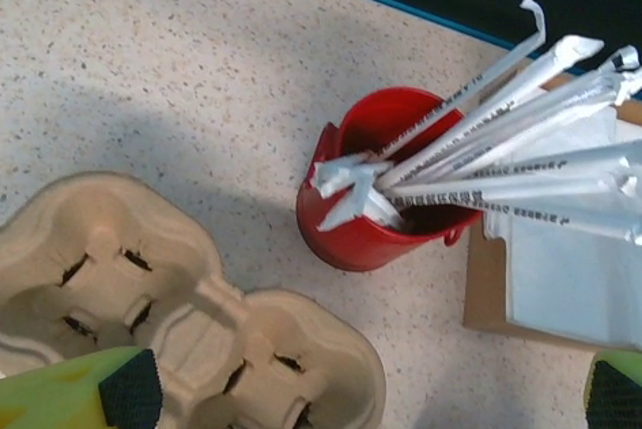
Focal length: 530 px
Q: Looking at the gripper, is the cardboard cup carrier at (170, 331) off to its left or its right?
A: Going by the photo, left.
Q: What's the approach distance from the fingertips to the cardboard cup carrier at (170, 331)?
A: Estimated 13.1 centimeters.
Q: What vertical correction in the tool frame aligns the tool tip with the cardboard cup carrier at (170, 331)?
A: The gripper should go 11.3 centimeters down.
